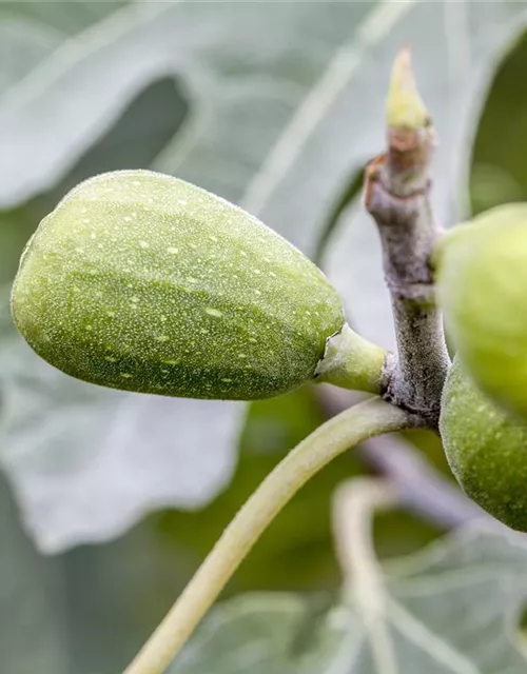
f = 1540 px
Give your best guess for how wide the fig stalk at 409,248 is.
6 millimetres

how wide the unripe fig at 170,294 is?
29 millimetres

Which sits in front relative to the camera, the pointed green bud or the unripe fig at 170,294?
the pointed green bud

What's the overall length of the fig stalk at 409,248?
45 millimetres

